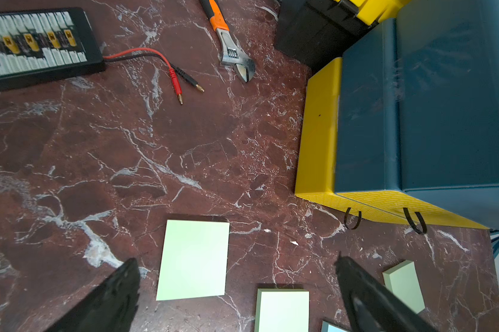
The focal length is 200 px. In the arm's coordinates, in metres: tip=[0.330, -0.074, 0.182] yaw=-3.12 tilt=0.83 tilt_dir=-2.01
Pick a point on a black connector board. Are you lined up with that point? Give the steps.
Black connector board: at (12, 49)
Spot straight below the gripper: (178, 231)
Gap right in the picture ≈ -0.174 m
Gap up in the picture ≈ 0.169 m
Picture right, in the arm's axes = (cos(yaw), sin(yaw)) = (cos(-3.12), sin(-3.12)) = (-1.000, -0.022)
Picture up, in the arm's axes = (-sin(yaw), cos(yaw)) = (0.022, -1.000)
Move = gap right × picture right + gap up × picture up = -0.174 × (-1.000, -0.022) + 0.169 × (0.022, -1.000) = (0.178, -0.165) m
Target = tip + move = (0.330, -0.074) + (0.178, -0.165) = (0.508, -0.239) m
Length of the move = √(0.178² + (-0.165)²) = 0.243 m
Lined up (within 0.02 m)? 0.243 ≥ 0.02, so no
